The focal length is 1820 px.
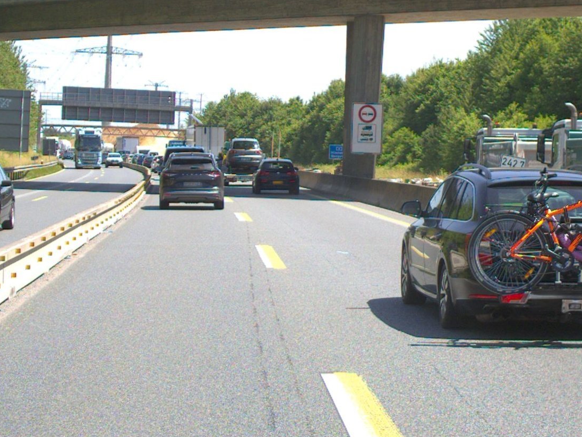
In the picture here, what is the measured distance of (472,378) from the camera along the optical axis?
12.6 metres

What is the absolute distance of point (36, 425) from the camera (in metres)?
10.1

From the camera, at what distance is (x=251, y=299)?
62.3 feet

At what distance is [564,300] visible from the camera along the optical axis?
13.7 meters

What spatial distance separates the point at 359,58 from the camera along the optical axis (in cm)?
7867

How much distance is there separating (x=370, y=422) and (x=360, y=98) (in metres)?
68.2

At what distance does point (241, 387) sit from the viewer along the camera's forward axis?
12.1 metres

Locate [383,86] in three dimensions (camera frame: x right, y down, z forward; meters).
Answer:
(3.76, -5.35, 74.29)

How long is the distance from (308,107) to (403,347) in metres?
57.3

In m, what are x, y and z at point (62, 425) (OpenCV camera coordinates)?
(-1.27, 1.14, 10.14)

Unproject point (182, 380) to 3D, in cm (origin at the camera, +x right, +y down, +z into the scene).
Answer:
(-73, 109, 1229)

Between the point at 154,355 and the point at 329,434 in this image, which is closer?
the point at 329,434

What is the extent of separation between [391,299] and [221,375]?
699cm

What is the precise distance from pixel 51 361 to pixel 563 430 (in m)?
4.59

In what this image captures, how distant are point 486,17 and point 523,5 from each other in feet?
26.2

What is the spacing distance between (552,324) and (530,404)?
369 centimetres

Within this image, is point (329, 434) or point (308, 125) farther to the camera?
point (308, 125)

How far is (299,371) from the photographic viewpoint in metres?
12.8

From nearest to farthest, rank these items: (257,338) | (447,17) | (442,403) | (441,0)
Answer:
(442,403) → (257,338) → (441,0) → (447,17)

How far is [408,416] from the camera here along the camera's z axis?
10607 mm

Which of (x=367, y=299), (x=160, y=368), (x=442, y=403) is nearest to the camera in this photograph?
(x=442, y=403)

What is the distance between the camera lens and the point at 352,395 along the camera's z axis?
11.6 metres

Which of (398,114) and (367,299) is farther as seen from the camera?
(398,114)
